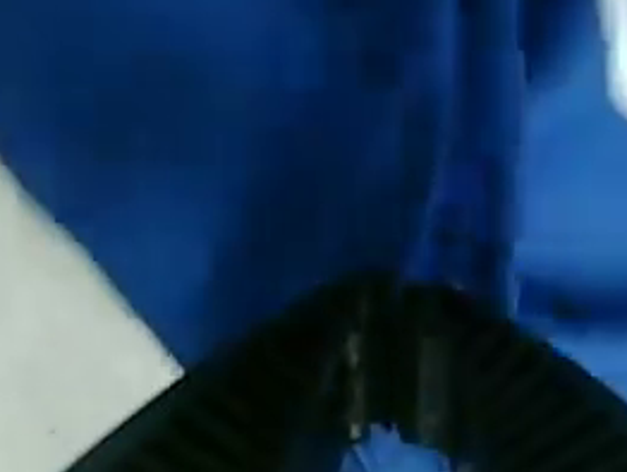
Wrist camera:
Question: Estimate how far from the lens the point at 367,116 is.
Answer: Around 15.8 centimeters.

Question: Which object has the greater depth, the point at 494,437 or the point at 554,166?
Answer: The point at 554,166.

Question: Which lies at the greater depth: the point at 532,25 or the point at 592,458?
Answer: The point at 532,25.

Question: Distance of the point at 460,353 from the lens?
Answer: Around 11.9 centimeters.

